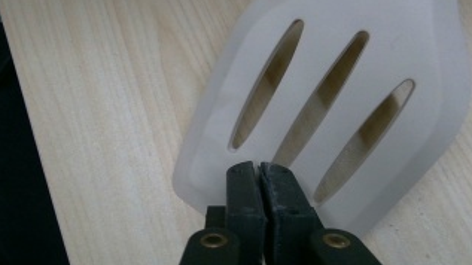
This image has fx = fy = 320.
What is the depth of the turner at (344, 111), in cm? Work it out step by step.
True size ≈ 8.8 cm
Endpoints: (197, 111), (466, 111)
Size in pixels = 466 − 197 = 269 px
Distance from the camera = focal length × true size ÷ size in pixels = 320 × 8.8 ÷ 269 = 10.5 cm
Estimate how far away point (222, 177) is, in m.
0.116
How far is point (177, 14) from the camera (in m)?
0.140
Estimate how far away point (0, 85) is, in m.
0.158
